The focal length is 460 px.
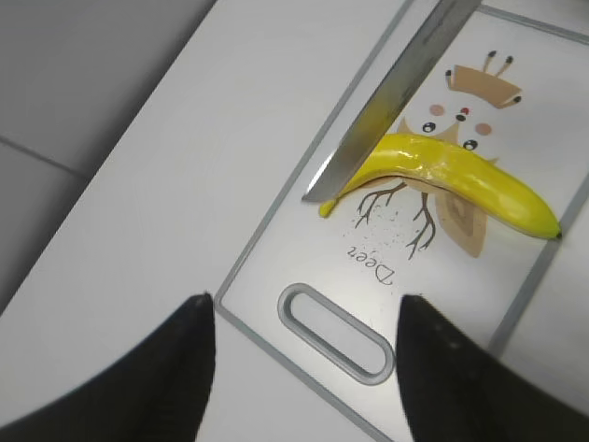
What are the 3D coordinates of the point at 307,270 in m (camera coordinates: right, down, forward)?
(0.012, 0.044, 0.405)

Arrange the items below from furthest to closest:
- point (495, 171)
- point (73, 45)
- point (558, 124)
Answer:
1. point (73, 45)
2. point (558, 124)
3. point (495, 171)

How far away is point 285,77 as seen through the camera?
1.533 ft

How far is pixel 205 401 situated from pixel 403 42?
400 millimetres

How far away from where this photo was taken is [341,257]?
0.398 m

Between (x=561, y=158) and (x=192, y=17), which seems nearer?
(x=561, y=158)

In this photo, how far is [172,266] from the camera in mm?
460

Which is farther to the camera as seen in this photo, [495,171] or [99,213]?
[99,213]

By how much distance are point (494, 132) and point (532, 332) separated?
0.160m

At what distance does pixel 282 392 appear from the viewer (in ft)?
1.288

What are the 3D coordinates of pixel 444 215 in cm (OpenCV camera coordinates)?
(12.3, -0.5, 37.6)

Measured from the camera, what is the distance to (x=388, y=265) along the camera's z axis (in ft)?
1.252

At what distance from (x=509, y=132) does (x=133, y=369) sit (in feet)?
1.216

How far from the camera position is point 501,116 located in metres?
0.381

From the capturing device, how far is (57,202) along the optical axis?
0.525 m

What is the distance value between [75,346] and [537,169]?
463 mm

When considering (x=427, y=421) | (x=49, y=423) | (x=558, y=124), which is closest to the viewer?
(x=49, y=423)

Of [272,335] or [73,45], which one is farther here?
[73,45]

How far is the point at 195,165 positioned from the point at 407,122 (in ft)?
0.719

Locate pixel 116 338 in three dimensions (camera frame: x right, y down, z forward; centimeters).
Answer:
(-17.7, 11.7, 46.3)

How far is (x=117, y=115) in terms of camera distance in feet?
1.736

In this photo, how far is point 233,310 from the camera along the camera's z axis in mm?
421

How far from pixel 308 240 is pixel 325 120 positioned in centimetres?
11.9
